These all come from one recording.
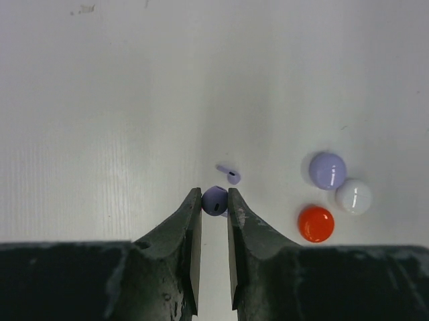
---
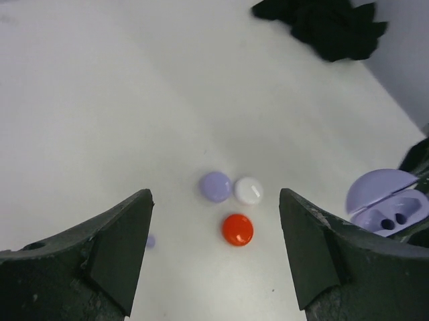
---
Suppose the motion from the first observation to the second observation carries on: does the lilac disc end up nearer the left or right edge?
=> left
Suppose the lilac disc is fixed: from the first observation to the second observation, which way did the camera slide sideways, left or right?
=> right
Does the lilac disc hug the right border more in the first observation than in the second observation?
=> yes
